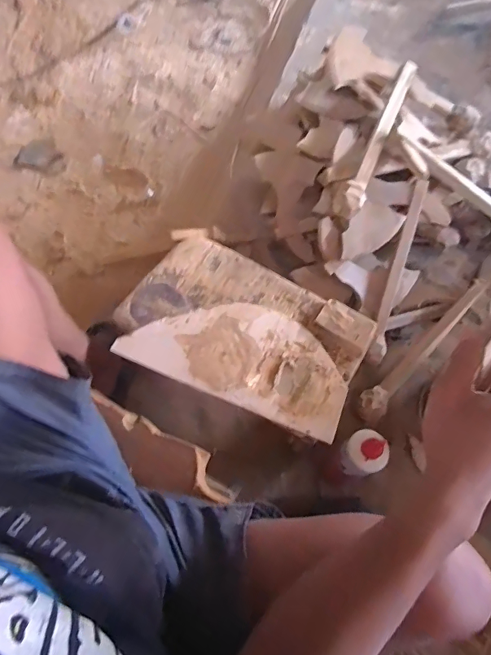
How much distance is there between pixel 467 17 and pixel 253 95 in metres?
0.832

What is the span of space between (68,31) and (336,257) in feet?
4.422

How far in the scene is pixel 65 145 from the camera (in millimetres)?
1304

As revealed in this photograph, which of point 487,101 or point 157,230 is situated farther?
point 487,101

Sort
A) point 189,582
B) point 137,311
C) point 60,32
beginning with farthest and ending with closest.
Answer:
point 60,32, point 137,311, point 189,582

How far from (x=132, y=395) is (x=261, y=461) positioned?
0.292 metres

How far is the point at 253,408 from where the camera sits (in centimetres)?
69.0

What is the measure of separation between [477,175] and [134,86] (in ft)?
3.520

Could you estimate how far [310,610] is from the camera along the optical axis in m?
0.366

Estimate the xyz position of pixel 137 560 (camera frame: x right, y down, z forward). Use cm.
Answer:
(-10.5, 22.8, 43.3)

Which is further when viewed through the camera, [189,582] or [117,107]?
[117,107]

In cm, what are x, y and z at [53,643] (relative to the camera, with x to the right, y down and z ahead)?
(-13.4, 22.1, 30.9)

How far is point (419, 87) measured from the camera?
914 mm

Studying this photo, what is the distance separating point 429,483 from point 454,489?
0.065ft

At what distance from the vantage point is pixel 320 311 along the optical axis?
75.8 cm

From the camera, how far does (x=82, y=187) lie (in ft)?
4.004

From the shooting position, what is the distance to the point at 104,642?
35.1cm

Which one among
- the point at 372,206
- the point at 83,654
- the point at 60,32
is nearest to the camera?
the point at 83,654

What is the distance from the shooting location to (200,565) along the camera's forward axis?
0.471m

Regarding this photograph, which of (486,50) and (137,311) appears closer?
(137,311)

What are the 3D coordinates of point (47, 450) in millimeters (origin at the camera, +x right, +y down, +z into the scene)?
(-225, 140, 502)

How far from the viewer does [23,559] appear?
15.77 inches

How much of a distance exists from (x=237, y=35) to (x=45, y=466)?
5.144 feet
